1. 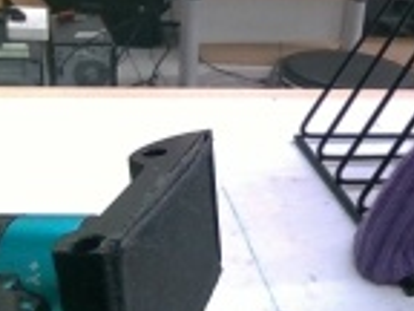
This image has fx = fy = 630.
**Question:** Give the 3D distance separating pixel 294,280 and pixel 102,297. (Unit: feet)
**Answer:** My estimate is 0.6 ft.

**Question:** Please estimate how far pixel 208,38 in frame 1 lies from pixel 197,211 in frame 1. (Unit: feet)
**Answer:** That's roughly 6.4 ft.

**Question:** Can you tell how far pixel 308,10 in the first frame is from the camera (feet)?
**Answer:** Approximately 6.7 ft.

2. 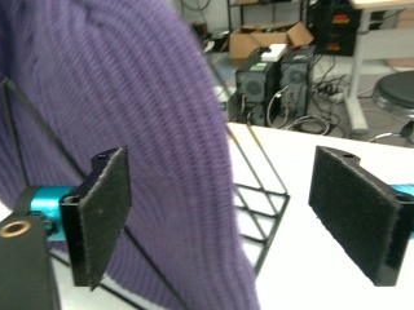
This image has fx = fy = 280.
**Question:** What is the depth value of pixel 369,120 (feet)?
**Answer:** Close to 5.3 ft.

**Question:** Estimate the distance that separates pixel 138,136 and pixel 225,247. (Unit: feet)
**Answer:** It comes to 0.2 ft.

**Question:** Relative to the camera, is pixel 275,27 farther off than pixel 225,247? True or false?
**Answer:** True

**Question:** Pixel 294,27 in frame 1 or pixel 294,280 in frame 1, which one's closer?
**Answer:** Pretty sure it's pixel 294,280 in frame 1.

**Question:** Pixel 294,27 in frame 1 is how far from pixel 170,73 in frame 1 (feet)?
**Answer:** That's roughly 2.3 ft.

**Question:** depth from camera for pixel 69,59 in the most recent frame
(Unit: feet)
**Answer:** 0.4 ft from the camera.

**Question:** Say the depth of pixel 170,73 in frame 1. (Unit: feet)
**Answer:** 8.6 ft, roughly.

